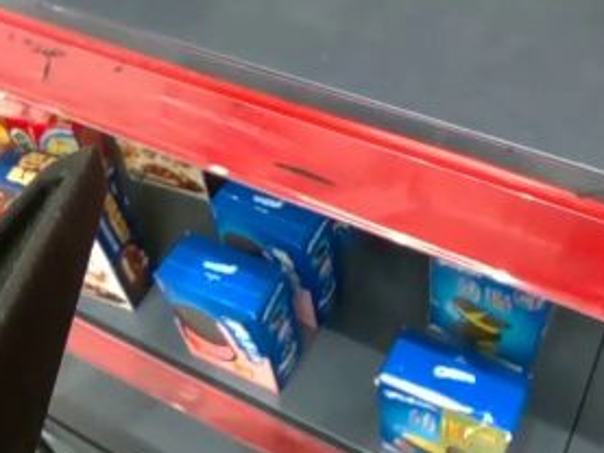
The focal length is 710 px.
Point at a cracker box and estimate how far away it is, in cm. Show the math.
Pixel: (454, 395)
Opposite edges: (378, 382), (510, 435)
Span in pixels = sqrt((510 - 378)^2 + (435 - 382)^2) = 142 px
Real span ≈ 9.8 cm
Depth = focal length * real span / span in pixels = 710 * 9.8 / 142 = 49.0 cm
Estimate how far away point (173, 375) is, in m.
0.68
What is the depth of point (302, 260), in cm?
60.4
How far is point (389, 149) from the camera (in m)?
0.26
